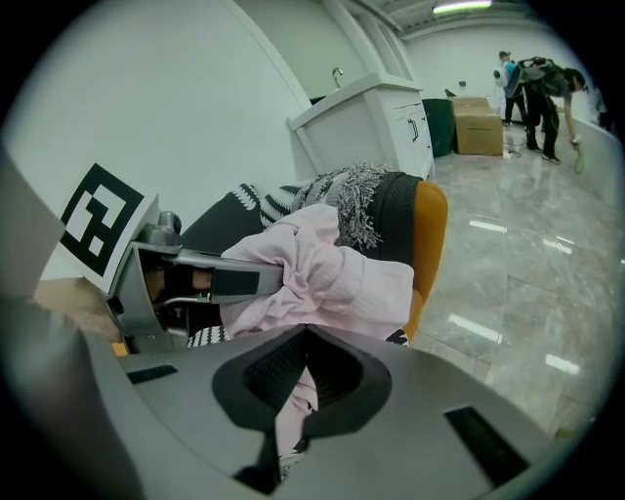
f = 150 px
Checking: how far is the cloth seen at (x=322, y=272) from the spot at (x=309, y=244), in cm? -> 3.1 cm.
Checking: how far is the spot at (x=281, y=202) from the spot at (x=359, y=279), in cm? -> 35.4 cm.
Checking: how far is the spot at (x=218, y=143) from the spot at (x=252, y=344), in cm? -> 72.2 cm.
Checking: how far is the spot at (x=408, y=194) from the spot at (x=437, y=218), in cm? -> 5.2 cm.
How far away does the cloth seen at (x=322, y=272) sit from the point where this was shot, in cm? -> 12.9 cm.
